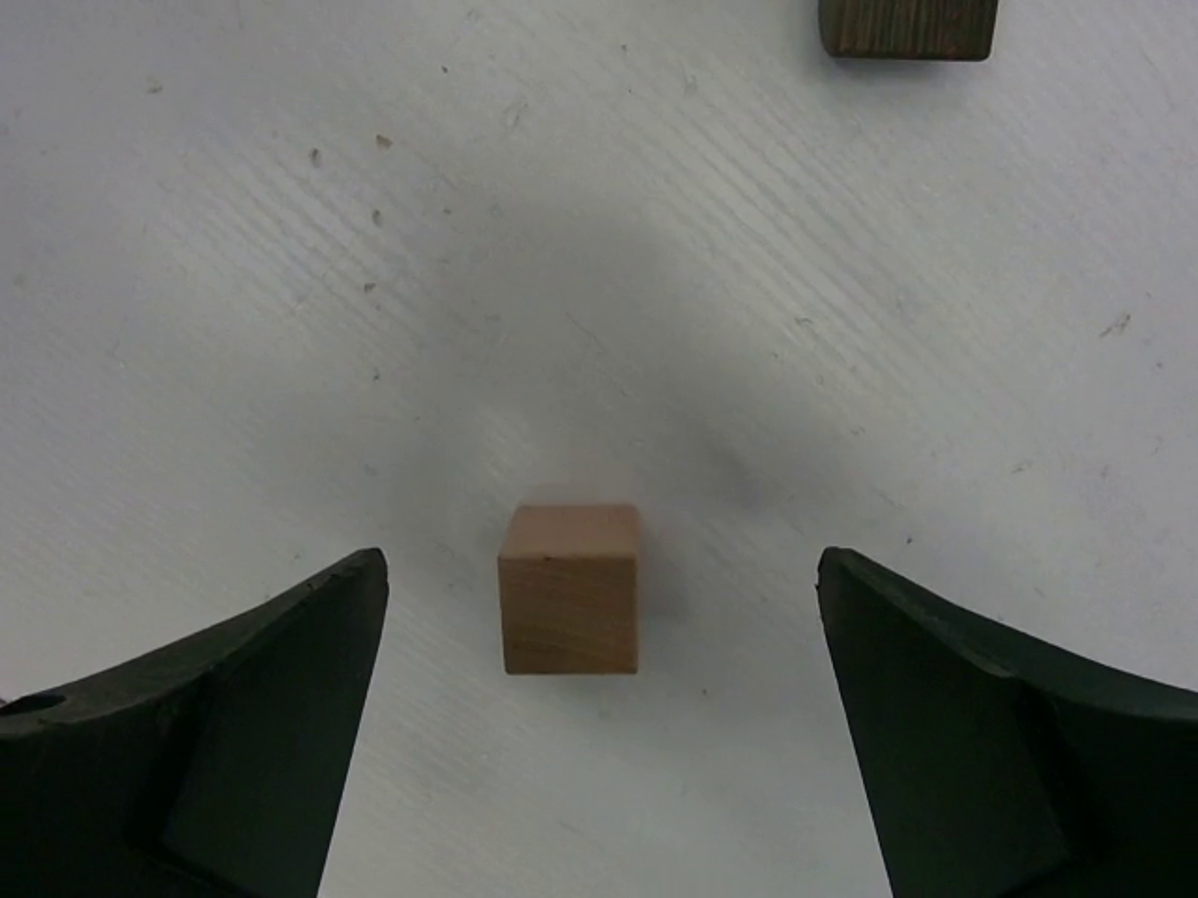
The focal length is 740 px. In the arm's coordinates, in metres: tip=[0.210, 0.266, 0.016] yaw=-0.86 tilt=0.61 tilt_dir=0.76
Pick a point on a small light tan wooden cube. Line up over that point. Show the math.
Small light tan wooden cube: pixel (571, 586)
Spot straight below the gripper: (607, 546)
Gap right in the picture ≈ -0.008 m
Gap up in the picture ≈ -0.008 m
Picture right, in the arm's axes = (cos(yaw), sin(yaw)) = (cos(-0.86), sin(-0.86)) = (0.652, -0.758)
Picture up, in the arm's axes = (-sin(yaw), cos(yaw)) = (0.758, 0.652)
Move = gap right × picture right + gap up × picture up = -0.008 × (0.652, -0.758) + (-0.008) × (0.758, 0.652) = (-0.011, 0.001) m
New position = tip + move = (0.210, 0.266) + (-0.011, 0.001) = (0.199, 0.267) m
Length of the move = √((-0.011)² + 0.001²) = 0.011 m
Lined up before moving (within 0.02 m)? 0.011 < 0.02, so yes
